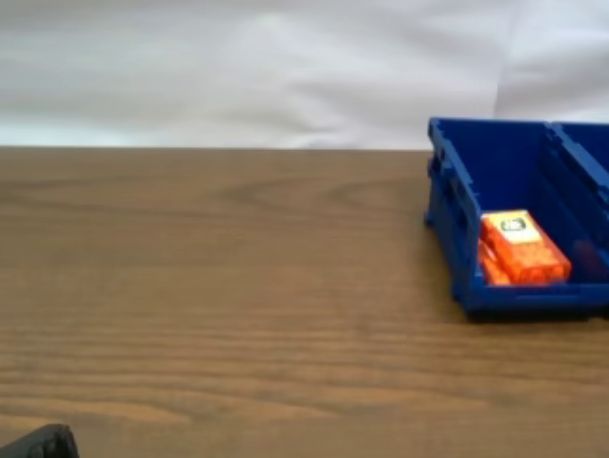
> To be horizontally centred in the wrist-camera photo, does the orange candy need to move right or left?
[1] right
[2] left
2
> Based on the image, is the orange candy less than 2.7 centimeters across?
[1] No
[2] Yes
1
